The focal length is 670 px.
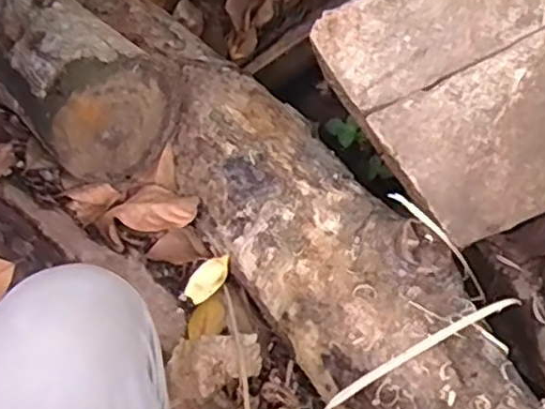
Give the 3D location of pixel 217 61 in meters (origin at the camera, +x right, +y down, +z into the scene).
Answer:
(-0.083, -0.215, 0.998)

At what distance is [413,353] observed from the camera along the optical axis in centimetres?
67.9

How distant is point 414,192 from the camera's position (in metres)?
0.732

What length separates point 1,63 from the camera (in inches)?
36.73

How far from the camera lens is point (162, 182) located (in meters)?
0.920

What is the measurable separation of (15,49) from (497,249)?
69.6cm

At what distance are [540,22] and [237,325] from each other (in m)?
0.479

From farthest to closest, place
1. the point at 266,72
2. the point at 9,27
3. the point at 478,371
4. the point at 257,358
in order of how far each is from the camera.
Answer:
1. the point at 266,72
2. the point at 9,27
3. the point at 257,358
4. the point at 478,371

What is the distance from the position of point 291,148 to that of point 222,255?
6.42 inches

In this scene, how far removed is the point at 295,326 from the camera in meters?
0.741

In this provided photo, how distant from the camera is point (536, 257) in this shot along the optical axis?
88.8 cm

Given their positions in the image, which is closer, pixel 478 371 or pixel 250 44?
pixel 478 371

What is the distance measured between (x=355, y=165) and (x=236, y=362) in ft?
1.394

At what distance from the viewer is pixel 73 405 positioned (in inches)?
17.45

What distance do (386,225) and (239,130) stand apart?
0.782 ft

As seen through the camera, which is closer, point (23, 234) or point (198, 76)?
point (23, 234)

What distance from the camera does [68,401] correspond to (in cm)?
44.2

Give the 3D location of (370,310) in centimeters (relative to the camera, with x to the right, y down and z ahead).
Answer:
(10.1, 11.0, 70.5)

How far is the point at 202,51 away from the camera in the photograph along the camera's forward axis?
1025 millimetres

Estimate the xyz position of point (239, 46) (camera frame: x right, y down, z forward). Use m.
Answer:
(-0.061, -0.293, 1.233)

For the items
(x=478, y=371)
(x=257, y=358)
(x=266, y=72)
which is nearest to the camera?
(x=478, y=371)

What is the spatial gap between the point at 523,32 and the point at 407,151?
7.01 inches

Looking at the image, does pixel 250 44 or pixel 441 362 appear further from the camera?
pixel 250 44
